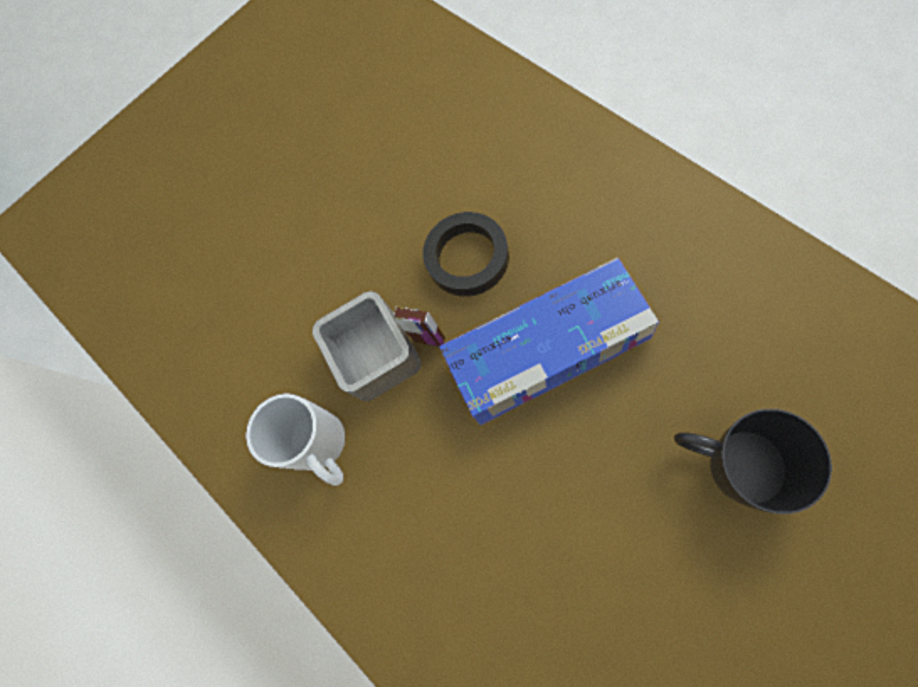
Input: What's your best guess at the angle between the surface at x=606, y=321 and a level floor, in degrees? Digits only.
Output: 0
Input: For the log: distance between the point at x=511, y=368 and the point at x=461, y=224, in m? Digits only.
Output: 0.221
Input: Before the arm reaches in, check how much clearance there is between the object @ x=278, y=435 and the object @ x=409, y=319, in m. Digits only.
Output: 0.130
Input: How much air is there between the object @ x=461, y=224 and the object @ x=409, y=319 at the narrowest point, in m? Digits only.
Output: 0.058
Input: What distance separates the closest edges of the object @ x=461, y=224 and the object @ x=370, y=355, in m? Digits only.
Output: 0.066
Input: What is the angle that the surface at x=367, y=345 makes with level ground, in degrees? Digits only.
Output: 0
